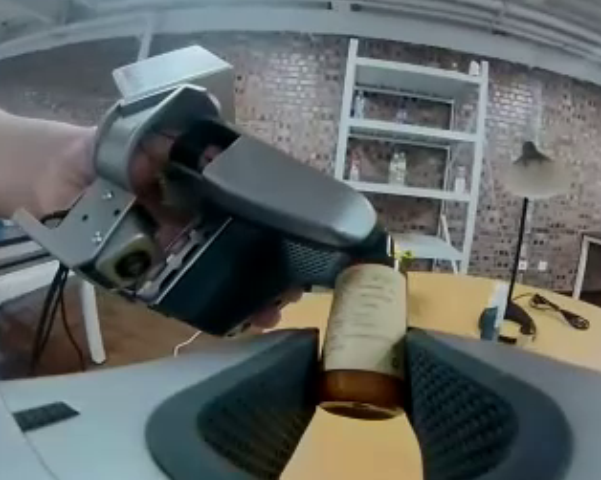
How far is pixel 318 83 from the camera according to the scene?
237.3 centimetres

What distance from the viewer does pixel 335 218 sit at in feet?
0.376

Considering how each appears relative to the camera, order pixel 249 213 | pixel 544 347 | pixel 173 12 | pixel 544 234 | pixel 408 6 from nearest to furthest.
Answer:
pixel 249 213
pixel 544 347
pixel 408 6
pixel 544 234
pixel 173 12

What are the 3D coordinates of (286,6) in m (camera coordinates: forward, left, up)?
(2.237, 0.241, 2.189)

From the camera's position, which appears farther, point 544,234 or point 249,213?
point 544,234

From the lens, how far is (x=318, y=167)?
2.525m

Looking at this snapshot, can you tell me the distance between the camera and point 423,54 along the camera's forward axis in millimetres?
2108

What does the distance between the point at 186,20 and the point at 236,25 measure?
59.3cm

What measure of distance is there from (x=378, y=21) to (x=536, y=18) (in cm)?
144.1

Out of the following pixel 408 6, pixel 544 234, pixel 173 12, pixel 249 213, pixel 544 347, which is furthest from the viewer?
pixel 173 12

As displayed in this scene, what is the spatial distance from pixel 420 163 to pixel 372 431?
237.7 centimetres

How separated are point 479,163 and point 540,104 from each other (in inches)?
52.64

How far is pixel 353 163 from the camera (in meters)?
2.053

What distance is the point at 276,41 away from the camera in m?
2.366

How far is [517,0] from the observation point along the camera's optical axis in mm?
1423

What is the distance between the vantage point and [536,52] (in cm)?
181.6

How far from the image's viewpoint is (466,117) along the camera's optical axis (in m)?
2.139

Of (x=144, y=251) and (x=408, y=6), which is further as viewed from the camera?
(x=408, y=6)

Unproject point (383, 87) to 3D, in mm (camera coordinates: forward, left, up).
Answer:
(2165, -680, 1311)

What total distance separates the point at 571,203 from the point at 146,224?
3.369 meters

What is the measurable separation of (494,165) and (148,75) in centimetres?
281.9

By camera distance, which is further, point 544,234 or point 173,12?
point 173,12

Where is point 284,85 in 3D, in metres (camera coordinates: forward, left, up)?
(2.439, 0.195, 1.409)
